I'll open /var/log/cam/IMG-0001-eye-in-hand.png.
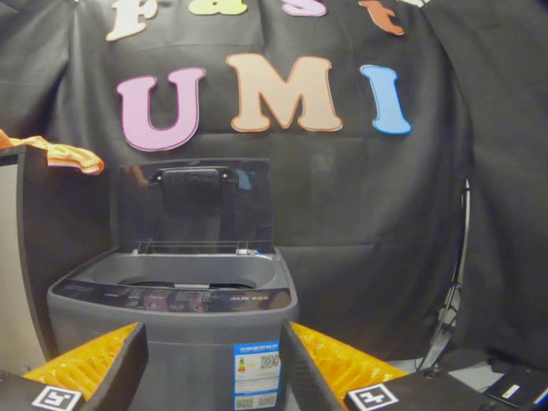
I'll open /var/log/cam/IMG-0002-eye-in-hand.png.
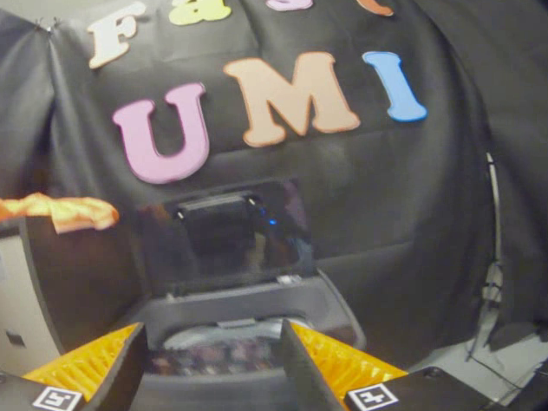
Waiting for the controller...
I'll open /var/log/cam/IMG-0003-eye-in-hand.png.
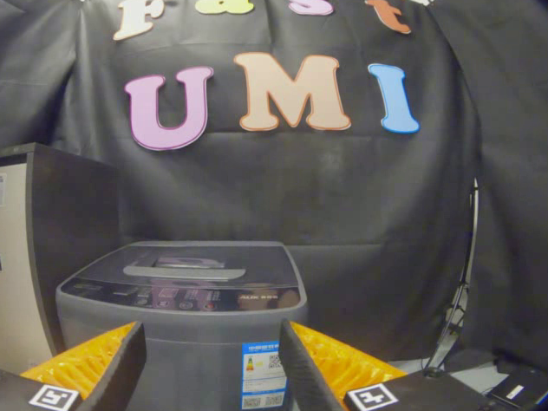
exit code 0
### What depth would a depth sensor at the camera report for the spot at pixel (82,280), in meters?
Close to 0.346 meters.

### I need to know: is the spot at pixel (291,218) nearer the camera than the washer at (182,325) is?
no

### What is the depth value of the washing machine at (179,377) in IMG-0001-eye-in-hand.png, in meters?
The camera is 0.278 meters from the washing machine at (179,377) in IMG-0001-eye-in-hand.png.

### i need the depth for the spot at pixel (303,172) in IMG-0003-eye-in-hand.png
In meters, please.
It's 0.814 meters away.

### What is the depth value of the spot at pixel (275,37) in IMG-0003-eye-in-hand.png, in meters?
It's 0.804 meters away.

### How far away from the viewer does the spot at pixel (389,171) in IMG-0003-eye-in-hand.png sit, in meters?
Maybe 0.836 meters.

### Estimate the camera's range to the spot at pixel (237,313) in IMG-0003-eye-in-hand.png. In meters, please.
Its depth is about 0.301 meters.

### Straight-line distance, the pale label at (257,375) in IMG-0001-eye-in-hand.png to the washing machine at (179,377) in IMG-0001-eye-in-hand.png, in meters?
About 0.097 meters.

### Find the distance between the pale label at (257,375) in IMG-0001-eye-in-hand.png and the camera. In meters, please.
Maybe 0.296 meters.

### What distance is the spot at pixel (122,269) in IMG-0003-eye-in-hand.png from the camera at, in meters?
It's 0.419 meters away.

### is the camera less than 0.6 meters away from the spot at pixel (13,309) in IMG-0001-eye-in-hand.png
yes

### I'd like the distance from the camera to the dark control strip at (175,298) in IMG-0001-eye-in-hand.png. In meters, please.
Around 0.330 meters.

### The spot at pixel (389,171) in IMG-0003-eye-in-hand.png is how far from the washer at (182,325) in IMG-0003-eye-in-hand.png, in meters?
Around 0.774 meters.

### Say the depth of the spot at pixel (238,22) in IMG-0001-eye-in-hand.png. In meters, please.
0.792 meters.

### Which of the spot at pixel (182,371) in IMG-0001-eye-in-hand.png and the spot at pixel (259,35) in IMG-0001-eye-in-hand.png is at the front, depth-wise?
It's the spot at pixel (182,371) in IMG-0001-eye-in-hand.png.

